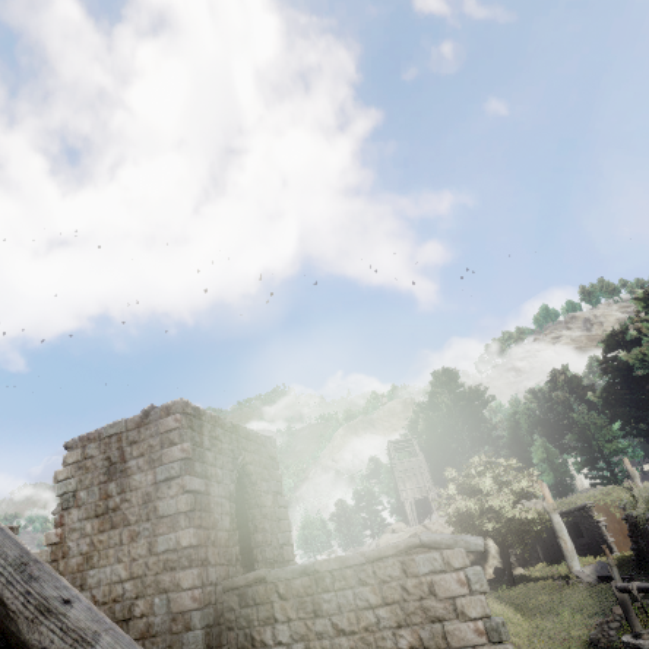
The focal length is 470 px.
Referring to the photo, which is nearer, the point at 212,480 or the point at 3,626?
the point at 3,626

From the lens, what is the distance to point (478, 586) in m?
9.49

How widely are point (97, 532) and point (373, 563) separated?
7.14 m

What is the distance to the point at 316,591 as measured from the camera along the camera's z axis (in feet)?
34.1

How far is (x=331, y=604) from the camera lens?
1019 cm

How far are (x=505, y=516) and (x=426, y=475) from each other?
22183 millimetres

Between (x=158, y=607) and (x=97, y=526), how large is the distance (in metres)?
2.83

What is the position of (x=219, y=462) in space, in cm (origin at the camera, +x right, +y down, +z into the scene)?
(-307, 406, 1304)

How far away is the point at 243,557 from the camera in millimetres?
15622

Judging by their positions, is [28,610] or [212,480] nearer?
[28,610]

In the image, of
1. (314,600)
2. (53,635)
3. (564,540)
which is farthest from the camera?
(564,540)

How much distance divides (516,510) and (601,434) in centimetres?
2636

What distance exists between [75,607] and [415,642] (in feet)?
29.2

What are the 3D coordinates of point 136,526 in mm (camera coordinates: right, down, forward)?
(-4805, 5209, 11216)

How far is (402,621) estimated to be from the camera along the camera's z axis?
9.66 m

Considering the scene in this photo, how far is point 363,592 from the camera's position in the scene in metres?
10.1

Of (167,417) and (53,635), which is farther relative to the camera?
(167,417)

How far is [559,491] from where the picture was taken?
149 ft

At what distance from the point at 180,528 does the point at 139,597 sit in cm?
182

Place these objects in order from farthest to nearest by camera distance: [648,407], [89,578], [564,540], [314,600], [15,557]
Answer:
[648,407] > [564,540] > [89,578] > [314,600] > [15,557]

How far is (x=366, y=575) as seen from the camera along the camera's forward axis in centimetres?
1021

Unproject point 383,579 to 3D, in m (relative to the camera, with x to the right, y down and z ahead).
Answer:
(1.19, 5.52, 10.07)

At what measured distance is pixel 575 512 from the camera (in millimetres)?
29666
